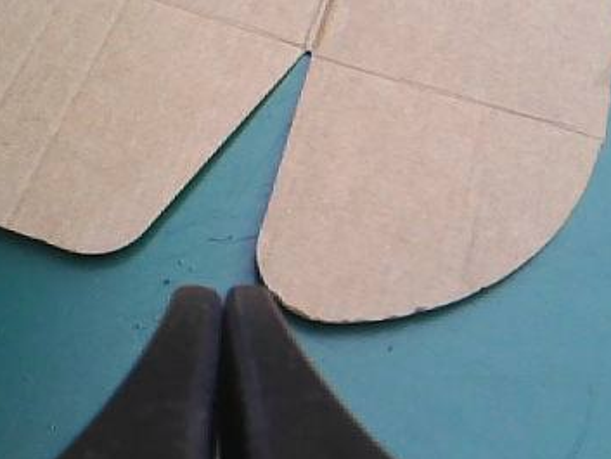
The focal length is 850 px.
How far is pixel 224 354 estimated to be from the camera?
10.1cm

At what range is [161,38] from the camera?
26.8 centimetres

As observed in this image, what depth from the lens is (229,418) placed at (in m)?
0.097

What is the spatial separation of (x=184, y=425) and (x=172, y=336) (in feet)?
0.060

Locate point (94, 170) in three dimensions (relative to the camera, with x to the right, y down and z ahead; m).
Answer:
(-0.062, -0.017, 0.247)

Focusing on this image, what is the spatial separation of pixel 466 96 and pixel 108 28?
11.7 centimetres

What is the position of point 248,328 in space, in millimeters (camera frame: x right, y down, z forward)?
(-7, 12, 106)

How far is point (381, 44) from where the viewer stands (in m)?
0.279

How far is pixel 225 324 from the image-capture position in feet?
0.349

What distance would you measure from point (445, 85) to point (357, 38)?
32 millimetres

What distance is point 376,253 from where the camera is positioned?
0.823 ft

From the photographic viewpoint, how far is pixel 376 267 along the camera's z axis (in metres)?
0.249

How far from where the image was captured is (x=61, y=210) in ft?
0.785

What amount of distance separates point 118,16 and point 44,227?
7.7 cm

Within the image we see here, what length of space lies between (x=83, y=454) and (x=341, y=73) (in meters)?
0.208

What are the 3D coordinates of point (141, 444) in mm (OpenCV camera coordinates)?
(-15, 20, 81)

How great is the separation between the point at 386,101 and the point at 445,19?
4.0 centimetres

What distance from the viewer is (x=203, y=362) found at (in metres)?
0.097
